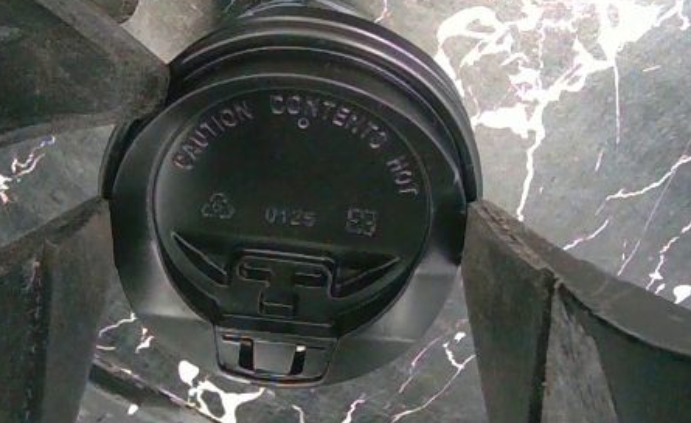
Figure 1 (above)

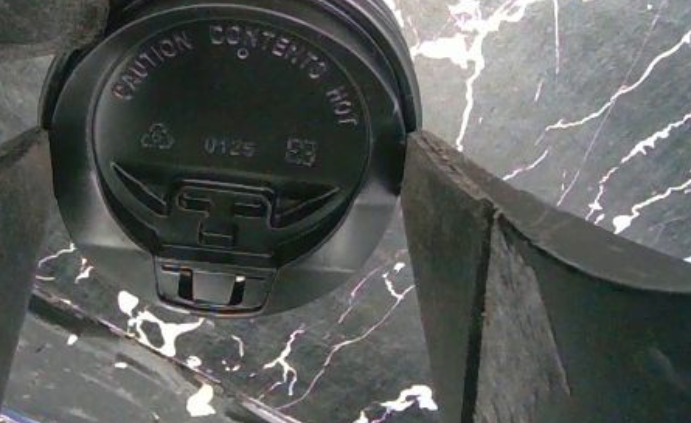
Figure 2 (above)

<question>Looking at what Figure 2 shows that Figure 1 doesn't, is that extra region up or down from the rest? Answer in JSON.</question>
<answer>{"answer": "down"}</answer>
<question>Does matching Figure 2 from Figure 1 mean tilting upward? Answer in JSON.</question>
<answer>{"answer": "no"}</answer>
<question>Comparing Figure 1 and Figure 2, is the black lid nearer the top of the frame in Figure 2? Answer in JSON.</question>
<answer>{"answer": "yes"}</answer>
